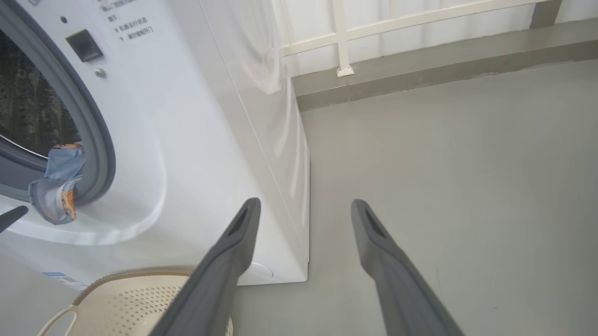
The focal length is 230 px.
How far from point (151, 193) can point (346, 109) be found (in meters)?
0.780

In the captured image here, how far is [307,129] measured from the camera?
0.879 m

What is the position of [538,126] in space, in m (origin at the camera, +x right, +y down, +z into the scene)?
(0.639, -0.108, 0.596)

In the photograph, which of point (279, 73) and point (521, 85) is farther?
point (521, 85)

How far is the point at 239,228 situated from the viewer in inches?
3.28

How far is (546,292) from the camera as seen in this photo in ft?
1.099

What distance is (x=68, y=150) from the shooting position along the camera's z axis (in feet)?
1.007

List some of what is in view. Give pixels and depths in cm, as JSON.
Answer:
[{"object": "white railing", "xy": [345, 38], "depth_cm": 90.1}, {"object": "garment", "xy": [55, 186], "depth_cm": 31.1}]

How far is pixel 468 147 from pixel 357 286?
0.473 m

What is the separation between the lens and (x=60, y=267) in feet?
1.426

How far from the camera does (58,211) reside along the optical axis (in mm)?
299

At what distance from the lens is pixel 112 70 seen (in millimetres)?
195

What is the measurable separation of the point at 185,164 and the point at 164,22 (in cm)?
13.3

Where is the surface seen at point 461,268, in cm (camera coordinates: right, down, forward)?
(28.1, 17.8, 39.6)

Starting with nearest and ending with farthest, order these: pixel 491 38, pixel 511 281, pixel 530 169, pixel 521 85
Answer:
1. pixel 511 281
2. pixel 530 169
3. pixel 521 85
4. pixel 491 38

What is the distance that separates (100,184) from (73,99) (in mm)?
126

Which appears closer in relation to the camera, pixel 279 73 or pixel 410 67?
pixel 279 73

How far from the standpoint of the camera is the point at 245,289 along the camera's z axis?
466 millimetres
